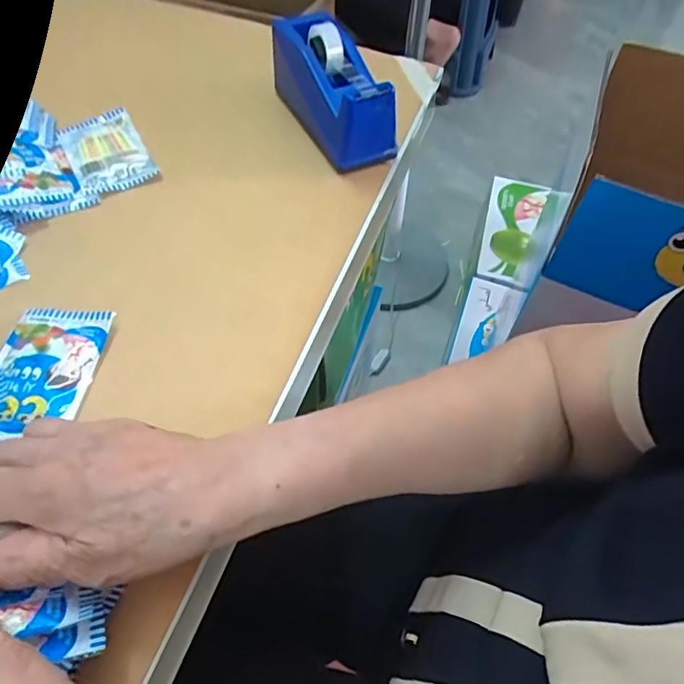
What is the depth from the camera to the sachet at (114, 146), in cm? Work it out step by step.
Edges: (89, 118), (126, 190)
Real size across the line of sight ≈ 7.2 cm
Apparent size = sqrt((126 - 89)^2 + (190 - 118)^2) = 81 px
Focal length ≈ 530 px
Depth = focal length * real size / apparent size = 530 * 7.2 / 81 = 47.1 cm
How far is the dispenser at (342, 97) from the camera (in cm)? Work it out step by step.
Edges: (279, 19), (388, 160)
Real size across the line of sight ≈ 16.1 cm
Apparent size = sqrt((388 - 279)^2 + (160 - 19)^2) = 178 px
Depth = focal length * real size / apparent size = 530 * 16.1 / 178 = 47.9 cm
